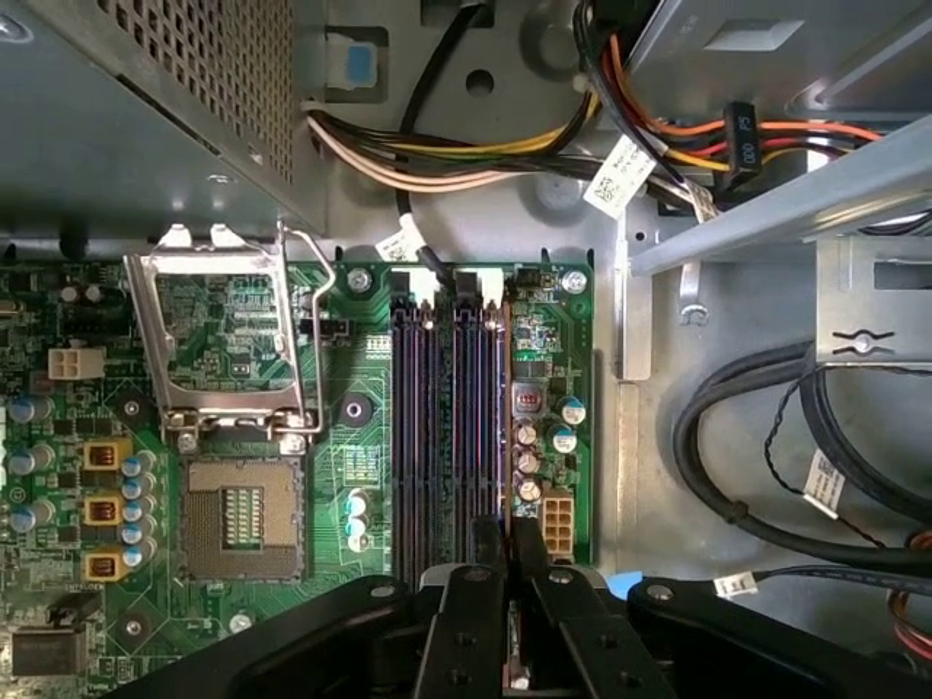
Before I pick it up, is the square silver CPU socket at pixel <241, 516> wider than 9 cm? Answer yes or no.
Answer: No
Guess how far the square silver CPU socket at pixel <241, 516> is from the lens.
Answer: 19.2 cm
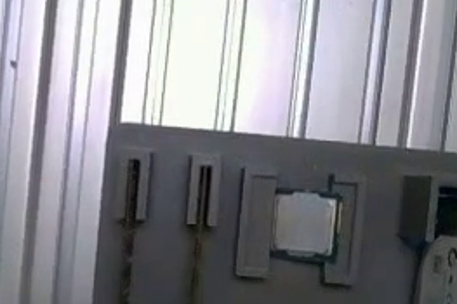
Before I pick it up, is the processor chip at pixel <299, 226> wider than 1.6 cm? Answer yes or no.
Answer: Yes
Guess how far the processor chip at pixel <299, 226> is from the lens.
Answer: 35.9 cm
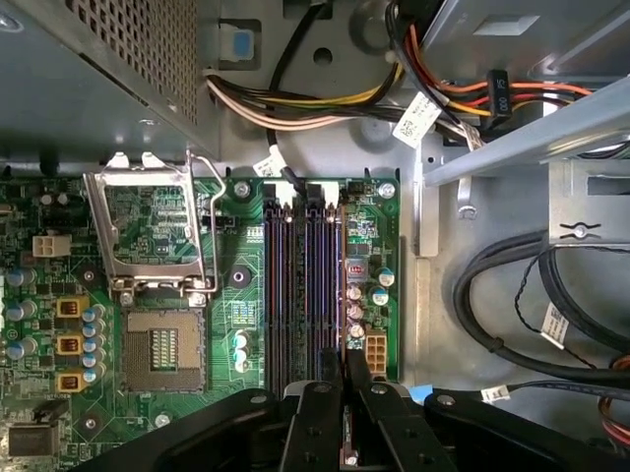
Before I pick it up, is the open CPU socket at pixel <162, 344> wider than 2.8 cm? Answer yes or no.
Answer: Yes
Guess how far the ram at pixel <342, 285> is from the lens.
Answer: 18.6 cm
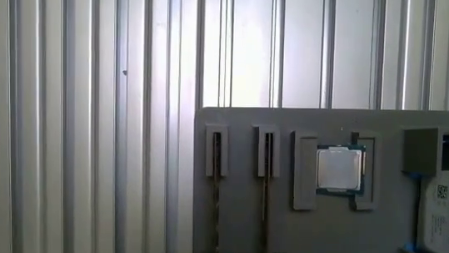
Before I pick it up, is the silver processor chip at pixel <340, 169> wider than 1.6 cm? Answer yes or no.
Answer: Yes
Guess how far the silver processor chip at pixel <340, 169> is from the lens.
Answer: 24.1 cm
